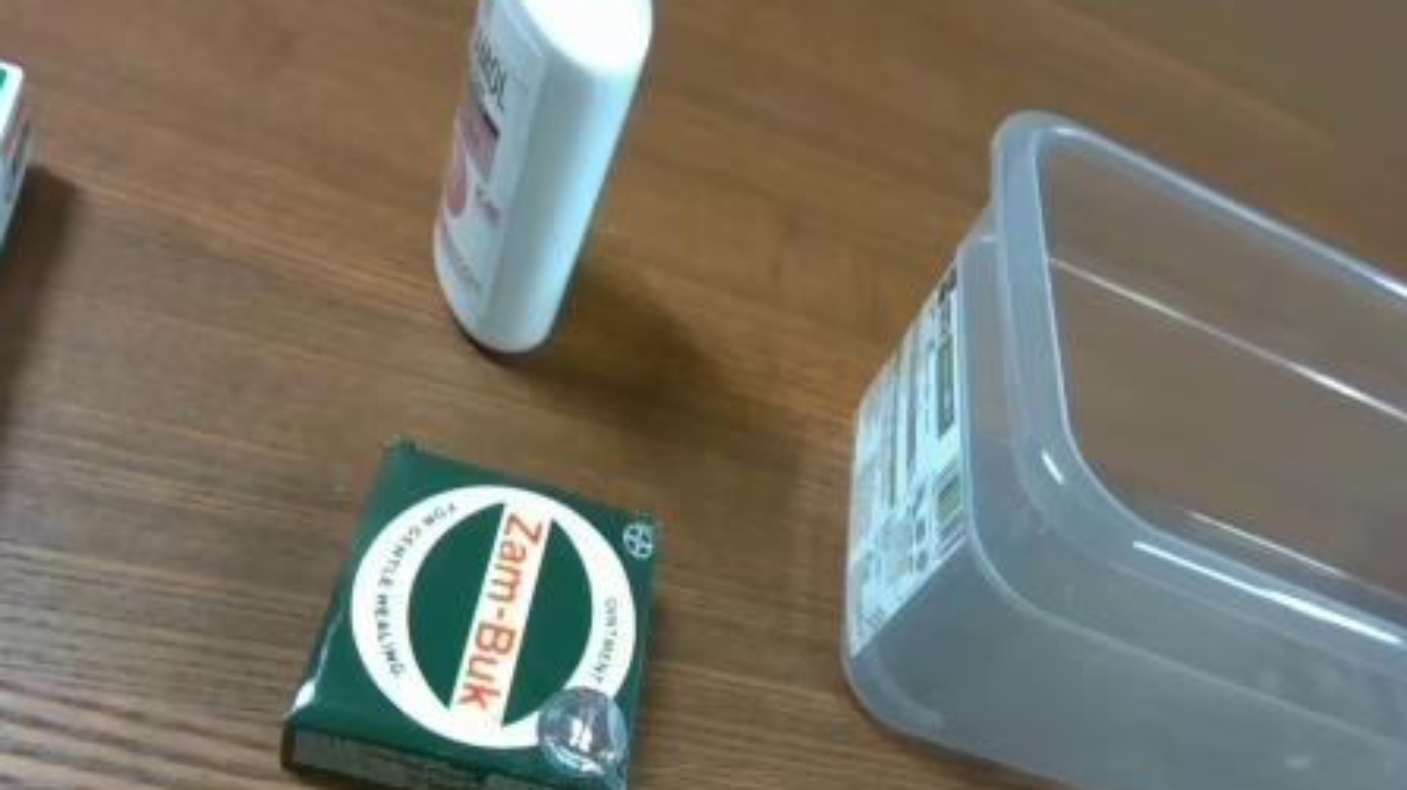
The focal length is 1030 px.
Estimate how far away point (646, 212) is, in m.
0.327
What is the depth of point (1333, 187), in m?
0.572
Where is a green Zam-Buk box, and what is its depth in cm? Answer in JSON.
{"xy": [467, 697], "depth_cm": 18.8}
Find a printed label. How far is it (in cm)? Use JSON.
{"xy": [502, 80], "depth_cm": 20.9}
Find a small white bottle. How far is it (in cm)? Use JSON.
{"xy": [524, 209], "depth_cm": 23.0}
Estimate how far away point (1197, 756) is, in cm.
23.3
